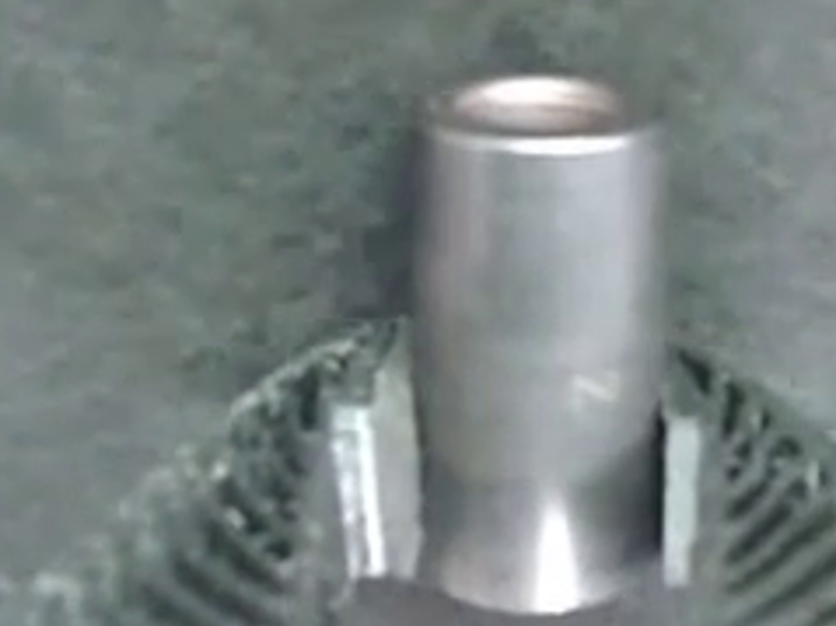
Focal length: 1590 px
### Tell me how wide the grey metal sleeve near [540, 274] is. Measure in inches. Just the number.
0.8

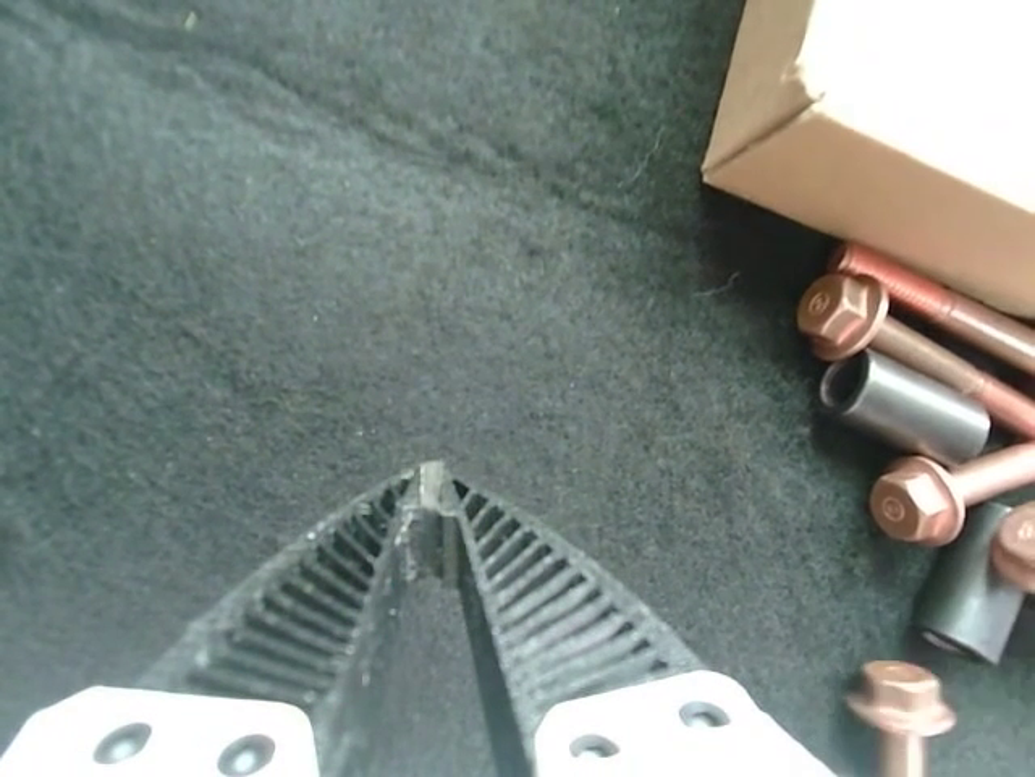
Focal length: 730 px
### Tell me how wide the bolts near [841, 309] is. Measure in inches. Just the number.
0.7

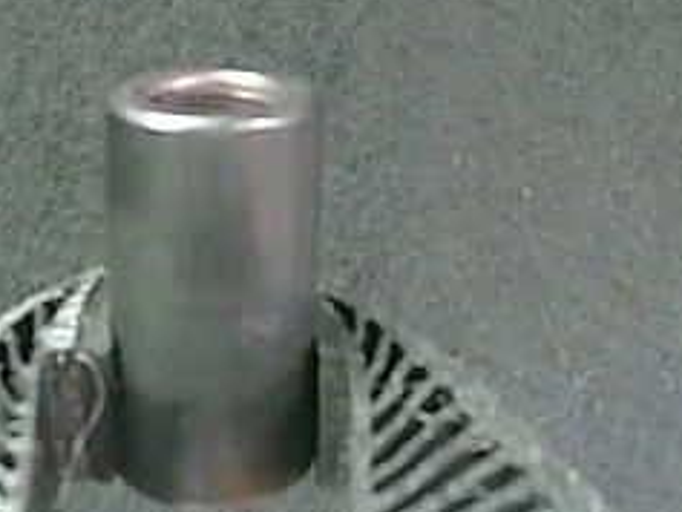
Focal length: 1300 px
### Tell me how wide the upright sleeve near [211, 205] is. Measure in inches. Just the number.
0.8

